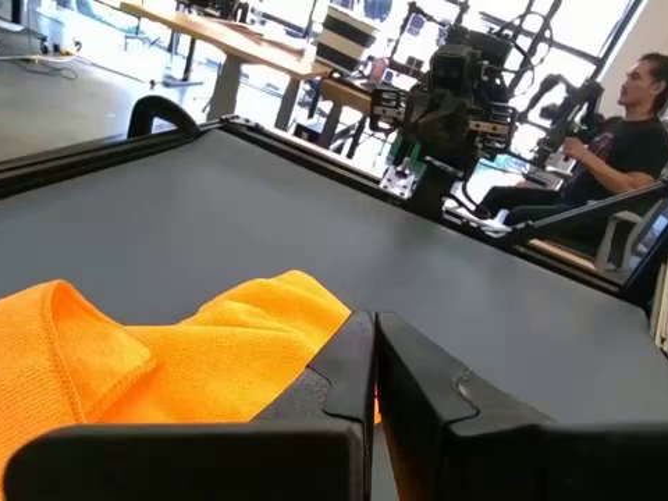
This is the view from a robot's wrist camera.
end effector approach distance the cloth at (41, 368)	7.8 cm
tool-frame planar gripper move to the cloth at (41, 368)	14.4 cm to the left, then 6.4 cm down
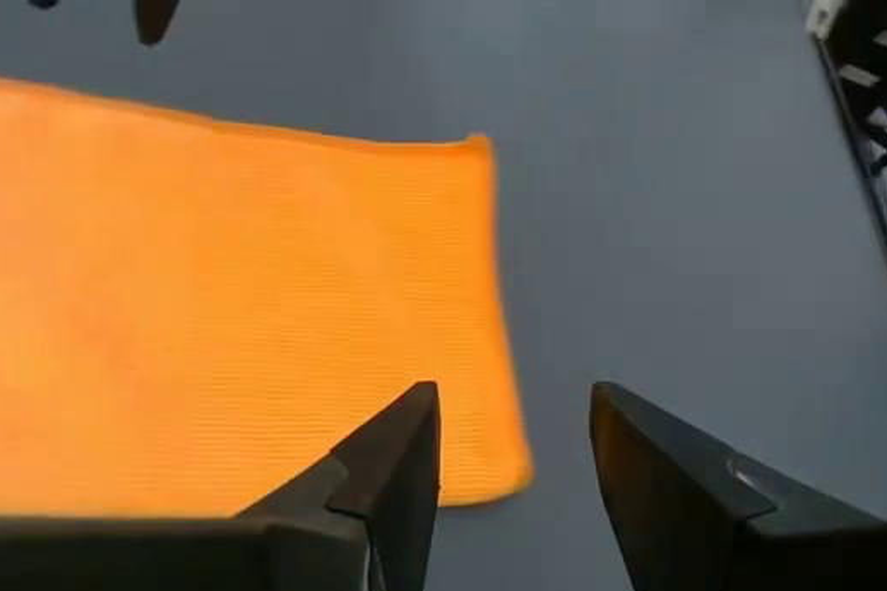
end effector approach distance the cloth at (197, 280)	9.1 cm
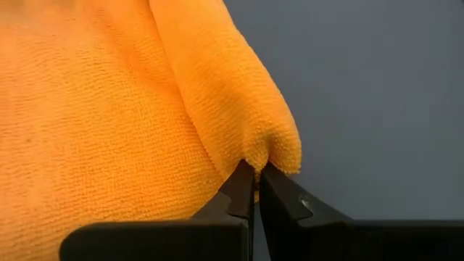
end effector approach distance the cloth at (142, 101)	2.6 cm
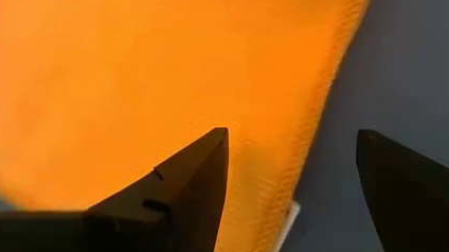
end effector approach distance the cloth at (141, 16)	5.7 cm
